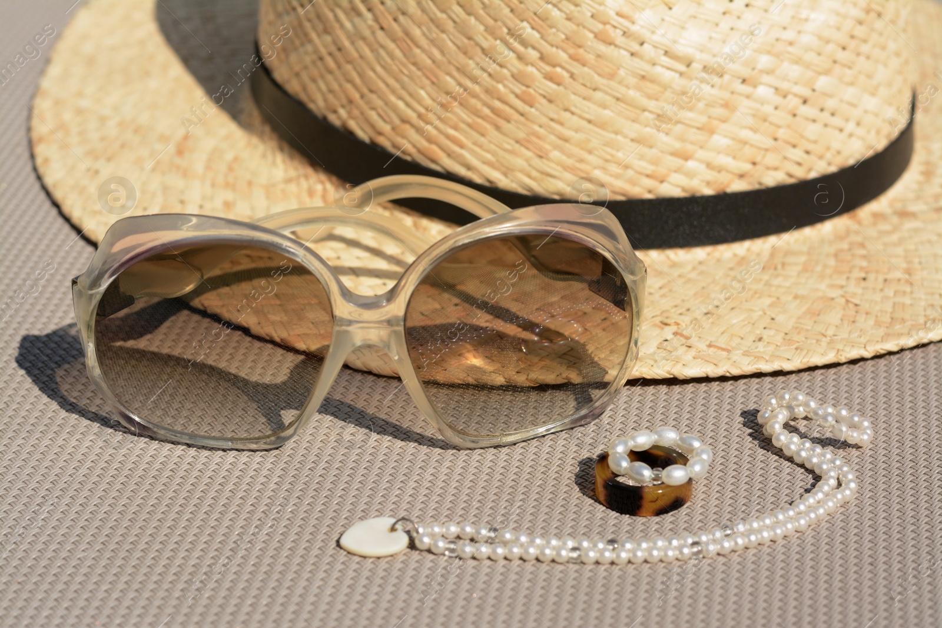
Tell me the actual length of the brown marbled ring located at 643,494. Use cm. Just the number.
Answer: 2
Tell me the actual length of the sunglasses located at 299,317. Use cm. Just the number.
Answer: 14
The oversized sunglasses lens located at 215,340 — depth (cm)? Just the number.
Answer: 35
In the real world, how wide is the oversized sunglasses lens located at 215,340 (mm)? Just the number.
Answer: 60
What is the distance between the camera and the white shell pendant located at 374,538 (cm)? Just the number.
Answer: 32
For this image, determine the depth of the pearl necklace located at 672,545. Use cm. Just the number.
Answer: 32
